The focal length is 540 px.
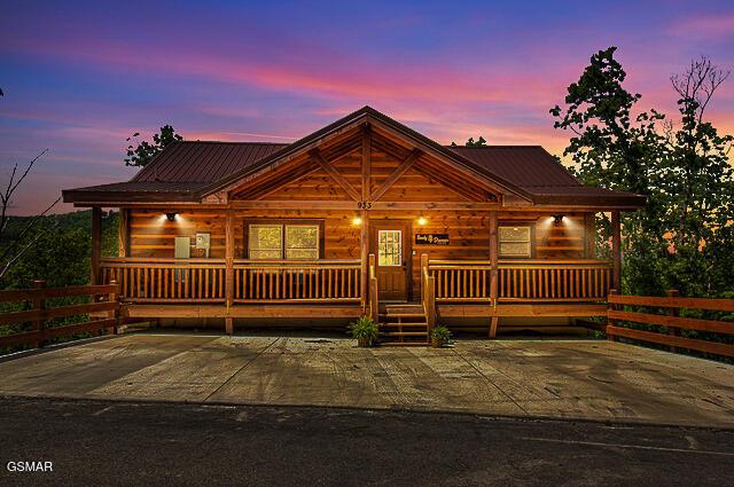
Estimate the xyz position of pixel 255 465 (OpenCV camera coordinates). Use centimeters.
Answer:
(-101, 200, 482)

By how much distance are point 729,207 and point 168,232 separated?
22862mm

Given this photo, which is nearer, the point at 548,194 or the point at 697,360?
the point at 697,360

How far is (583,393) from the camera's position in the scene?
7.77 meters

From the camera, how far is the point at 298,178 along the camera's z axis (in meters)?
15.2

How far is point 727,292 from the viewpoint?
15047mm

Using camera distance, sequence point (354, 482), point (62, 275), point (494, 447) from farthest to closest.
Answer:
1. point (62, 275)
2. point (494, 447)
3. point (354, 482)

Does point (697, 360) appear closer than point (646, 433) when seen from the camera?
No

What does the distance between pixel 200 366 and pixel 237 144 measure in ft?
38.1

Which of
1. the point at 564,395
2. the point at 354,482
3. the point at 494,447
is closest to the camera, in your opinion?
the point at 354,482

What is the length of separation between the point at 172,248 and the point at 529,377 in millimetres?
11106

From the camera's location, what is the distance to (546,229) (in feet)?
53.9

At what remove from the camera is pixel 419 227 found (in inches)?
630

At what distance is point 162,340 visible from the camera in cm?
1280

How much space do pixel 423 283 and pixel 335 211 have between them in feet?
12.2

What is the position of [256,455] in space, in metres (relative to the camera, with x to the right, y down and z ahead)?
(-1.05, 2.02, 5.09)

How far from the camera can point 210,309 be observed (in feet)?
45.8

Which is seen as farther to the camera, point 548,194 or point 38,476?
point 548,194

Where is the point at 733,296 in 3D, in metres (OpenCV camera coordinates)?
(10.08, 1.45, 14.74)

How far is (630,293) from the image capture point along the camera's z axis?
61.6 feet

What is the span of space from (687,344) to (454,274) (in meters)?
6.19

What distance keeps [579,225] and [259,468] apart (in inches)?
561

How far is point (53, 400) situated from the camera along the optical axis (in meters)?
7.10
